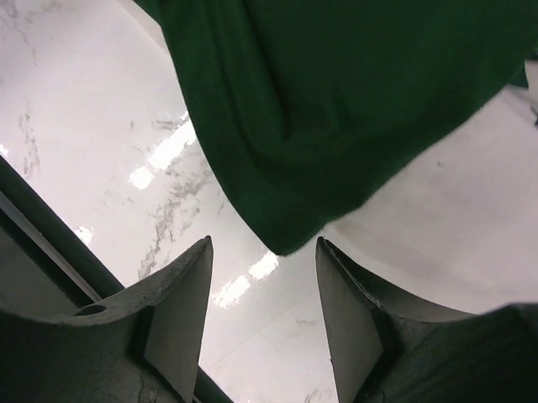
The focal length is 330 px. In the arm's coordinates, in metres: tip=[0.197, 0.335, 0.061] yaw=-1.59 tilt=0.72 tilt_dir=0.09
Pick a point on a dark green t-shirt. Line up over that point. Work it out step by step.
Dark green t-shirt: at (314, 98)
Spot straight below the gripper: (268, 233)
Offset right in the picture ≈ 0.024 m
Offset up in the picture ≈ 0.068 m
Picture right, in the arm's axes = (cos(yaw), sin(yaw)) = (cos(-1.59), sin(-1.59)) = (-0.019, -1.000)
Picture up, in the arm's axes = (-sin(yaw), cos(yaw)) = (1.000, -0.019)
Move = offset right × picture right + offset up × picture up = 0.024 × (-0.019, -1.000) + 0.068 × (1.000, -0.019) = (0.068, -0.025) m
Target = tip + move = (0.197, 0.335) + (0.068, -0.025) = (0.265, 0.310) m
Distance to move = √(0.068² + (-0.025)²) = 0.072 m
Lined up before the move (within 0.02 m)? 0.072 ≥ 0.02, so no
